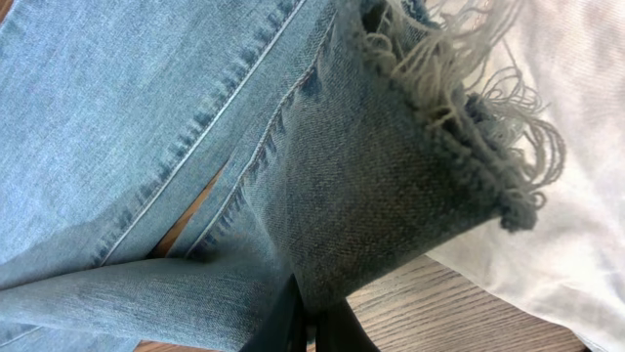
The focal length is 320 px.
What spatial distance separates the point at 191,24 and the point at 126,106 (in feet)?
0.23

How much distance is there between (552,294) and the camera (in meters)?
0.17

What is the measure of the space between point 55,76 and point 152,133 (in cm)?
7.6

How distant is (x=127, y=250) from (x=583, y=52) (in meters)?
0.30

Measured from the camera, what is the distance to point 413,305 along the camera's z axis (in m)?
0.20

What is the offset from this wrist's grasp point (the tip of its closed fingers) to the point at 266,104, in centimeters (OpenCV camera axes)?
(-2.5, -7.6, 8.9)

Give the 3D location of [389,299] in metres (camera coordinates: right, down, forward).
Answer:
(0.052, 0.082, 0.207)

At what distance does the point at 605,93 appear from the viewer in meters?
0.14

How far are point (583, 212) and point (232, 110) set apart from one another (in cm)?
19.9

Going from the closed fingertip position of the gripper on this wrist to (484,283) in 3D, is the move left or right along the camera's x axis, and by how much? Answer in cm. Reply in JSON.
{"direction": "right", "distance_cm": 9.9}

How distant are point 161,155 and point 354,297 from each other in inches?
6.30

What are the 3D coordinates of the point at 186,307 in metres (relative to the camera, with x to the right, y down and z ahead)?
(-0.076, 0.082, 0.194)

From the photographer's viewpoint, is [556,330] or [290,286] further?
[556,330]

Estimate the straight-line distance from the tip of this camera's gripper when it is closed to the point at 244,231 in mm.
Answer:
114

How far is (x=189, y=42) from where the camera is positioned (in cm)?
18.5

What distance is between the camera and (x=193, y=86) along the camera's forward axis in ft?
0.63

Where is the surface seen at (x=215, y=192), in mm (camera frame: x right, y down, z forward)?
(-62, 11, 208)

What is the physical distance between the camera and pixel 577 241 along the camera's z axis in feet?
0.55

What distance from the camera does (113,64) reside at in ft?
0.65

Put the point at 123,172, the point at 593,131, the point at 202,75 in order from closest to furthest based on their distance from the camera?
the point at 593,131
the point at 202,75
the point at 123,172

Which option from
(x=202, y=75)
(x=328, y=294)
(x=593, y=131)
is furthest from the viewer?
(x=202, y=75)

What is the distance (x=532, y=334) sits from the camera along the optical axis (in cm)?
19.5

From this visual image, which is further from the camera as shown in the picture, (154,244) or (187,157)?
(154,244)

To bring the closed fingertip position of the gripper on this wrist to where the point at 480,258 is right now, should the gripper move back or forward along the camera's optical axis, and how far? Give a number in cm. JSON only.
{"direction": "forward", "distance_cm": 8.2}

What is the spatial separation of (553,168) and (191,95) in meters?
0.20

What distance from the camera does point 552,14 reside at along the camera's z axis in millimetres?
135
